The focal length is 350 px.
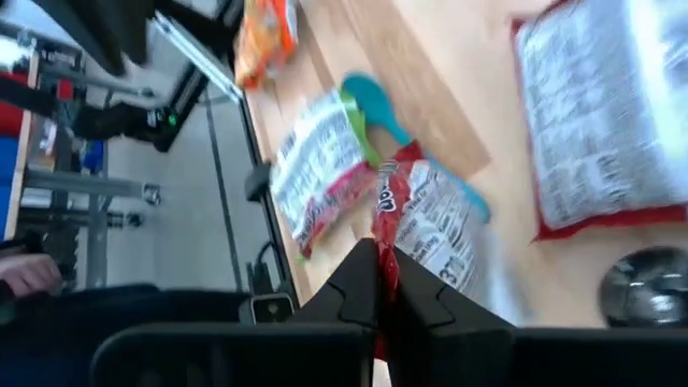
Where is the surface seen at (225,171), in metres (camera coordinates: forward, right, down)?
(2.350, -0.802, -0.163)

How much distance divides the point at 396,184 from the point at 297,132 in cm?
21.1

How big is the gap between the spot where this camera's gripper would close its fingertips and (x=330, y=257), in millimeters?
228

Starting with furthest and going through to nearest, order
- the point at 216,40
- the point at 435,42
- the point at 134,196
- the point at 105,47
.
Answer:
the point at 134,196, the point at 216,40, the point at 435,42, the point at 105,47

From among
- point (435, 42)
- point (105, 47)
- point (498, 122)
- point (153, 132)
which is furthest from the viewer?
point (153, 132)

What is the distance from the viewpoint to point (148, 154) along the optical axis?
3.58m

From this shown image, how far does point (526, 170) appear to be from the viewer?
0.22 meters

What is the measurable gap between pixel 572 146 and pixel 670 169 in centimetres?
3.8

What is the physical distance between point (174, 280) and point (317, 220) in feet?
9.38

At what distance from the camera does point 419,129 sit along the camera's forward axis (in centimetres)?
27.7

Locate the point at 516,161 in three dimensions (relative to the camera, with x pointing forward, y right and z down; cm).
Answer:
(22.2, 10.9, -2.2)

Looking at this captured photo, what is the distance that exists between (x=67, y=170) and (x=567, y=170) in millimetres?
3868

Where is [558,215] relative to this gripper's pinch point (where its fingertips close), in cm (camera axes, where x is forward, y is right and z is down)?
(7.1, 10.0, -0.8)

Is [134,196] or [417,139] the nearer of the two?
[417,139]

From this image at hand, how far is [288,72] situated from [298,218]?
0.657 ft

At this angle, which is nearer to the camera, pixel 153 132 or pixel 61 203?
pixel 153 132

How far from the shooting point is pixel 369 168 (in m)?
0.26

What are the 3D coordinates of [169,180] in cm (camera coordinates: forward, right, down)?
(310.9, -156.2, -14.0)

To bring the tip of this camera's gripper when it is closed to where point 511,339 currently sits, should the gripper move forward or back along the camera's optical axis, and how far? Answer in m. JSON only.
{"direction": "back", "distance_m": 0.074}

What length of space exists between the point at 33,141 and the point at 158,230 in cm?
115.4

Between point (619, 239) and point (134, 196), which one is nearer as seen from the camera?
point (619, 239)

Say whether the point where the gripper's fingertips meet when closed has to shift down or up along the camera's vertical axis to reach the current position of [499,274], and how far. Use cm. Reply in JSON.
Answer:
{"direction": "down", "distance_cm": 3.2}

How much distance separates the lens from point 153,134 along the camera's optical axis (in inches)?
25.50

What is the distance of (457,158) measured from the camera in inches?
9.90

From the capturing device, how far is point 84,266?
9.519ft

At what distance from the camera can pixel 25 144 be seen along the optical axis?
8.614 ft

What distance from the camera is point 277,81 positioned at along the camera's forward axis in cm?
43.7
